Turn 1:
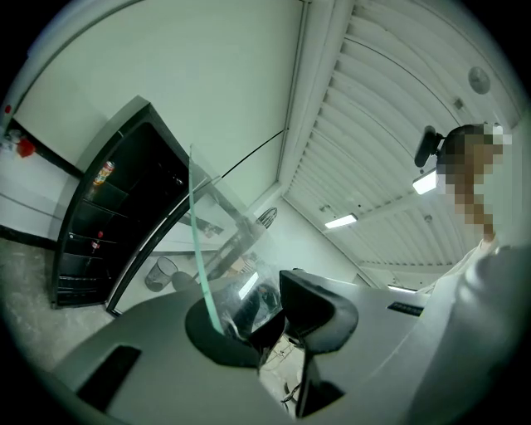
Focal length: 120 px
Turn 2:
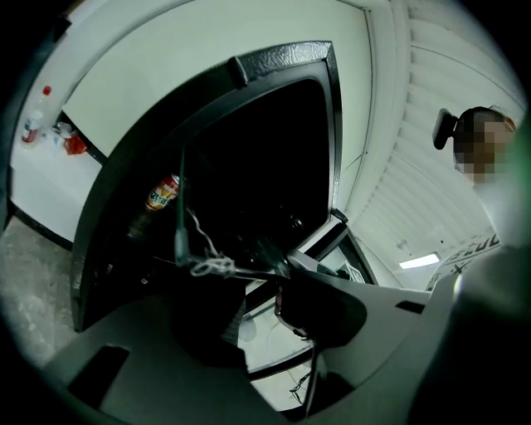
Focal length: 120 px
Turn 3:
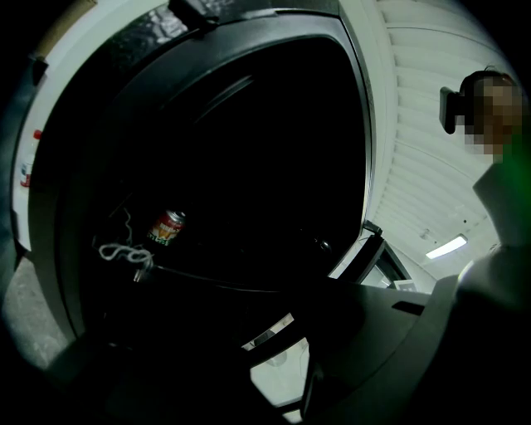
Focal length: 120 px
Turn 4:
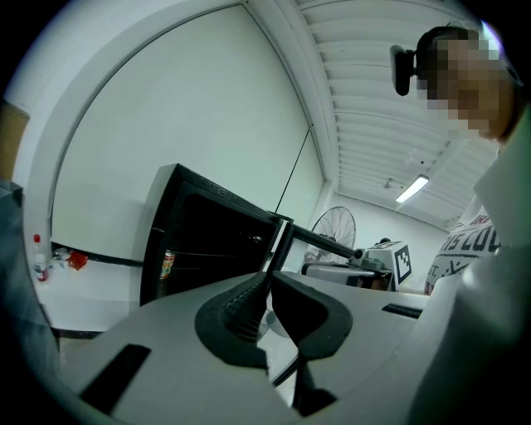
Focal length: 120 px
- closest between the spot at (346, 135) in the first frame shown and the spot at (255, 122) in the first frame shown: the spot at (255, 122) in the first frame shown
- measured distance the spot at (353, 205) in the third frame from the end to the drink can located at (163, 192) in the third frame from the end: 3.0 metres
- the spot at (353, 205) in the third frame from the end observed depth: 2.4 metres
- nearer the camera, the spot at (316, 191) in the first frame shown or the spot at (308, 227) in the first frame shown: the spot at (316, 191) in the first frame shown
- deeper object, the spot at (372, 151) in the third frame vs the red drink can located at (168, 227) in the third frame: the red drink can located at (168, 227) in the third frame
